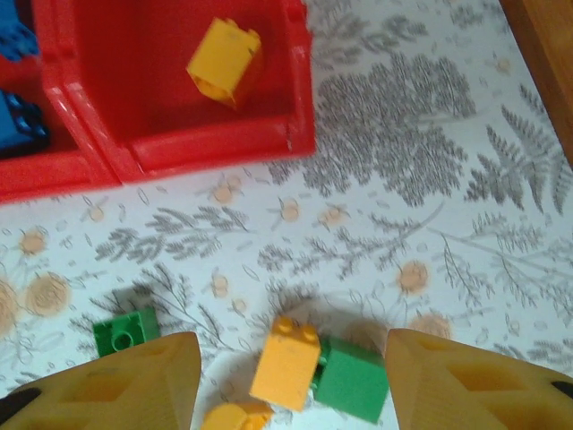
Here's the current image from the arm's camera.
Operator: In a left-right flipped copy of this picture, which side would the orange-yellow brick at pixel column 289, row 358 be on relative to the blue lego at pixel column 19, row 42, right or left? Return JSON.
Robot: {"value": "left"}
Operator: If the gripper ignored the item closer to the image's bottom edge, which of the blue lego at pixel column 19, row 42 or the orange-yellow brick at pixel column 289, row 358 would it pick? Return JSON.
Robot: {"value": "the blue lego"}
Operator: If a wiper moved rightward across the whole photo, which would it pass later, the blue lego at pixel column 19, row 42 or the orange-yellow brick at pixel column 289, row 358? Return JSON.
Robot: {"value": "the orange-yellow brick"}
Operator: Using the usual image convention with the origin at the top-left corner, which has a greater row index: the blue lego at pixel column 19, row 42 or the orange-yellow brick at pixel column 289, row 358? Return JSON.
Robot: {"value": "the orange-yellow brick"}
